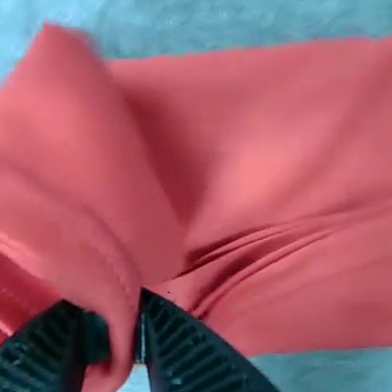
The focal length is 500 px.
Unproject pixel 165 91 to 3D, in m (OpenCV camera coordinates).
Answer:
(-0.012, -0.040, 0.194)

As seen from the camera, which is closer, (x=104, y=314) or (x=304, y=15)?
(x=104, y=314)

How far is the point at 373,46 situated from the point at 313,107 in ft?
0.105

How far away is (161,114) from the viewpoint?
0.642 feet

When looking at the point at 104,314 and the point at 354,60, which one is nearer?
the point at 104,314

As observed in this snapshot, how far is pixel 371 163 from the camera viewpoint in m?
0.208

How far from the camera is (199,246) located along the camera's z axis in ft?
0.678

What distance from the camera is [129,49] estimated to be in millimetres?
213

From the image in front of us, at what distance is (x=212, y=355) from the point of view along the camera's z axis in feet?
0.325

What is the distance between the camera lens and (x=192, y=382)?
3.64 inches

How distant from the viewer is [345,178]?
207 millimetres

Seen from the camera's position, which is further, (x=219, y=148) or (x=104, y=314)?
(x=219, y=148)

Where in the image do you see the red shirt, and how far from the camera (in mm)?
[272,210], 206 mm

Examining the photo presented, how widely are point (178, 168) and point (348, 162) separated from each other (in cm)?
6.6

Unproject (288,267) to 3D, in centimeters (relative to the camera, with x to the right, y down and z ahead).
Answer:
(3.7, 2.9, 21.0)

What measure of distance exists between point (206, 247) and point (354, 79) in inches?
3.33

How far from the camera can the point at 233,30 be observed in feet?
0.693

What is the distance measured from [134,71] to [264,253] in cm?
8.8
